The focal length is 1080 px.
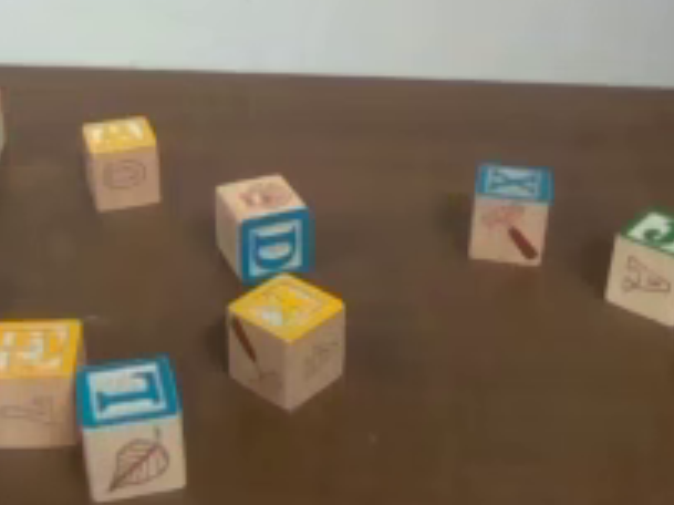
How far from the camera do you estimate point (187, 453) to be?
0.358m

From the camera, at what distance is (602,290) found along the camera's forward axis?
44.5 cm

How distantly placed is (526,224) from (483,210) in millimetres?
18

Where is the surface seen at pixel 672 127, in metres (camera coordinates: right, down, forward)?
(0.177, -0.067, 0.578)

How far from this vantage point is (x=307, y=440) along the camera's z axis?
364mm

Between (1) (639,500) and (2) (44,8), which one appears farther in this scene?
(2) (44,8)

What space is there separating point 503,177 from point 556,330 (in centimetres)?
7.2

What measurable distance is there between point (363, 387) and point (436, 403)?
2.7cm

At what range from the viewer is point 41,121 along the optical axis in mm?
571

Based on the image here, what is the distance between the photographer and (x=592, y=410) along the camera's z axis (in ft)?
1.253

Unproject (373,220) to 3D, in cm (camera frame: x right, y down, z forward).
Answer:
(1.6, -1.5, 48.8)

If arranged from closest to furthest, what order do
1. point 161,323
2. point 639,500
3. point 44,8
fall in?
point 639,500, point 161,323, point 44,8

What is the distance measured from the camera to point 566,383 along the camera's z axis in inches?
15.51

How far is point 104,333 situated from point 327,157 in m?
0.171

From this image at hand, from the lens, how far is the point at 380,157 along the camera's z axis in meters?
0.540

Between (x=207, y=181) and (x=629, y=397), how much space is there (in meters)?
0.225

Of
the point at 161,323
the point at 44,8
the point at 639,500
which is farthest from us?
the point at 44,8

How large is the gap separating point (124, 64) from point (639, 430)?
15.15 inches

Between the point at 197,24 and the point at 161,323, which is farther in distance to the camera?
the point at 197,24

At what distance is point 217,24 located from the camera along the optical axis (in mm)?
614

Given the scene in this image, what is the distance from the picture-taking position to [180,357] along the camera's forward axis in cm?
40.1

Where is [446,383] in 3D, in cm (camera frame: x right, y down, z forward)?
(3.9, 4.7, 39.2)
